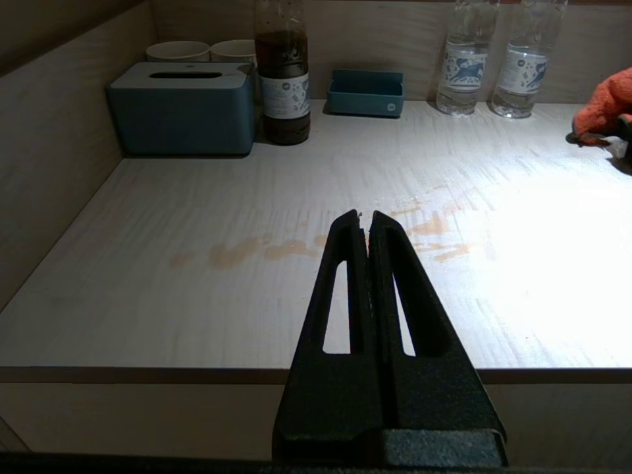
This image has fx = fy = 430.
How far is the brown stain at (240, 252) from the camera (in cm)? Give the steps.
True span ≈ 4.8 cm
Edge pixels: (209, 260), (259, 248)
Span in pixels = √((259 − 209)² + (260 − 248)²) = 51 px
Depth = focal length × true span / span in pixels = 430 × 4.8 / 51 = 40.5 cm
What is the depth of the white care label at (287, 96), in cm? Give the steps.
True span ≈ 5.6 cm
Edge pixels: (263, 98), (307, 96)
Span in pixels = √((307 − 263)² + (98 − 96)²) = 44 px
Depth = focal length × true span / span in pixels = 430 × 5.6 / 44 = 54.7 cm
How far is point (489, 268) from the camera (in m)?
0.39
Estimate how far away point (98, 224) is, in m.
0.44
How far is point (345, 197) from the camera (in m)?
0.48
